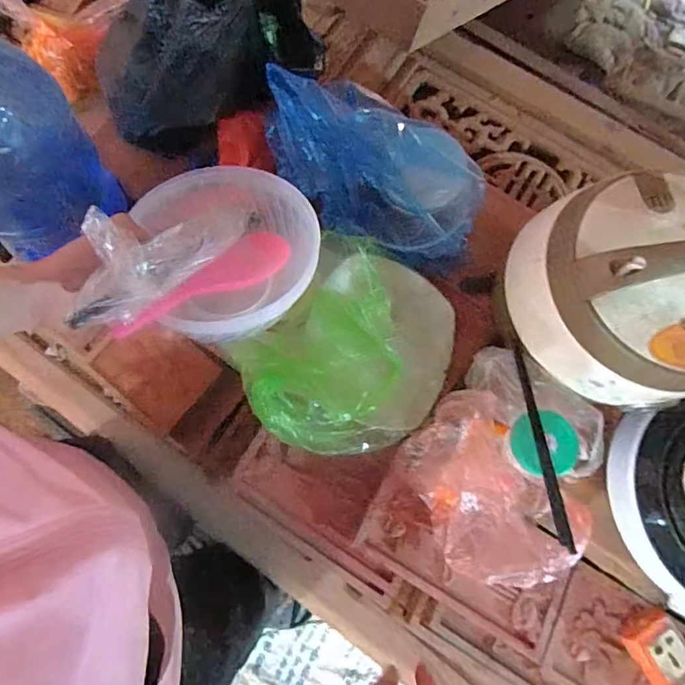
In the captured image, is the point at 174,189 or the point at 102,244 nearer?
the point at 102,244

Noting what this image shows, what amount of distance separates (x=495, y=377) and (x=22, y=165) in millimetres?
548

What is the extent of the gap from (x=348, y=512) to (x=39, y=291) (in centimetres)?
45.9

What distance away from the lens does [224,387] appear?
764 millimetres

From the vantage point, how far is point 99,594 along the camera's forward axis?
1.040 ft

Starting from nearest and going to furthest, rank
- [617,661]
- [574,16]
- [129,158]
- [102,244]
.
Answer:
1. [102,244]
2. [617,661]
3. [129,158]
4. [574,16]

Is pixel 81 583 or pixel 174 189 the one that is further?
pixel 174 189

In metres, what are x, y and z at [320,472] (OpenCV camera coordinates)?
(-0.032, 0.166, 0.710)

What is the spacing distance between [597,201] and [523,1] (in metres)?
1.48

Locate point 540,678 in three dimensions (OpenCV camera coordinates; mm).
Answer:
(230, 392, 695)

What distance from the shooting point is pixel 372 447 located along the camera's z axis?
25.89 inches

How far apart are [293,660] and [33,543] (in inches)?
44.75

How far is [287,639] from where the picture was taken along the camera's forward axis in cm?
125.5

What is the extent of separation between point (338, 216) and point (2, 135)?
0.37 m

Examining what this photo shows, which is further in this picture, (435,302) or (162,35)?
(435,302)

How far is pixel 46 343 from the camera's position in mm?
862

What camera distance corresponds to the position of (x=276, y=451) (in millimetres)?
708

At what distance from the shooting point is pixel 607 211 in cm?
54.3

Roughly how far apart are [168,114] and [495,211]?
514 millimetres

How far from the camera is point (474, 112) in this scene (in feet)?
3.56

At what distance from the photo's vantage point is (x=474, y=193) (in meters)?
0.67

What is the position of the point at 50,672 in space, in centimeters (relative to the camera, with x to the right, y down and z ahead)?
(-14.6, 16.2, 26.7)

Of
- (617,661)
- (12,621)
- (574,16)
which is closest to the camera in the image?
(12,621)
